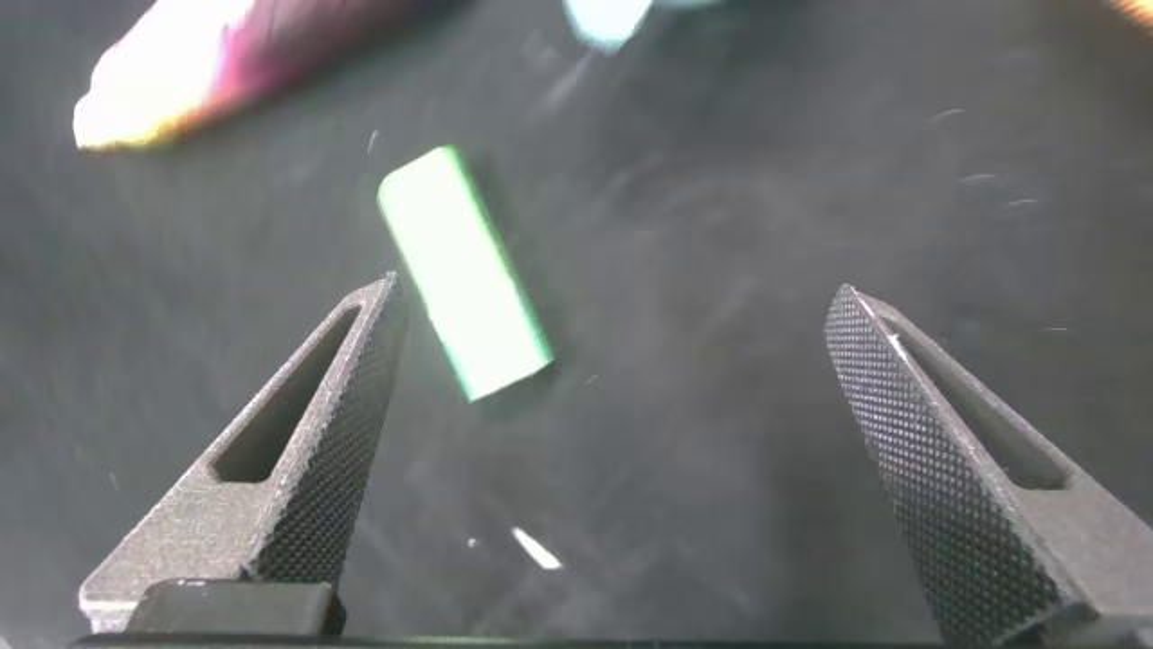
(1) Is the green gum pack more than 0.067 m in width? Reply YES or NO.
Solution: NO.
(2) What's the physical length of the green gum pack? A rough figure will do.
Solution: 0.08 m.
(3) I'd like the distance from the camera to the green gum pack. A rough figure will do.
Solution: 0.19 m.
